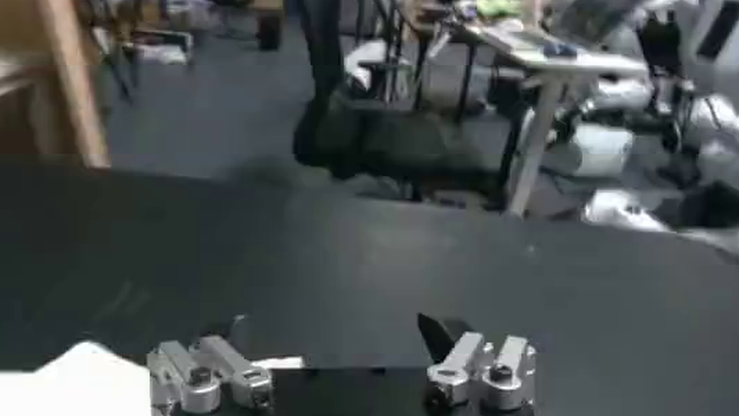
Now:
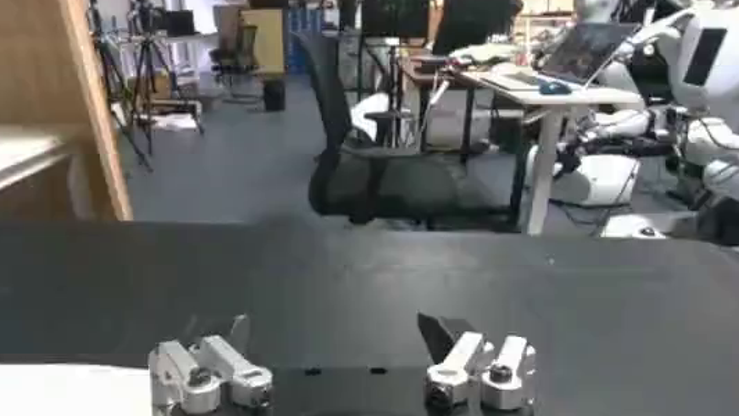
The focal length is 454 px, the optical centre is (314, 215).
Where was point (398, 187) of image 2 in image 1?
[387, 144]
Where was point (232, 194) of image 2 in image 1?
[216, 136]
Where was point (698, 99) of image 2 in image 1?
[707, 75]
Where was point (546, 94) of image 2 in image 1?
[550, 58]
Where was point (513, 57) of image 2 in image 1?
[521, 13]
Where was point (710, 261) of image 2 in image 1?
[704, 261]
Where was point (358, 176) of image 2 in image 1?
[346, 129]
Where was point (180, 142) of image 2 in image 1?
[168, 76]
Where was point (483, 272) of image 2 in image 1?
[459, 256]
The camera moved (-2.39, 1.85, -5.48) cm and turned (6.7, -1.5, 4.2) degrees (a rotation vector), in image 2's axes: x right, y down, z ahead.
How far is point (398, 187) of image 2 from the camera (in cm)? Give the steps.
In image 1: (387, 144)
Lens distortion: small
Corrected for the turn = (387, 144) rotated by (-6.7, 1.5, -4.2) degrees = (395, 192)
Shift in y = 192 − 187 = 5 px, too small to triangulate
Depth by eye ≈ 156.2 cm
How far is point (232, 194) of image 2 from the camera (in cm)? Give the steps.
In image 1: (216, 136)
Lens distortion: small
Corrected for the turn = (216, 136) rotated by (-6.7, 1.5, -4.2) degrees = (226, 197)
Shift in x = 226 − 232 = -6 px, too small to triangulate
Depth by eye ≈ 290.3 cm
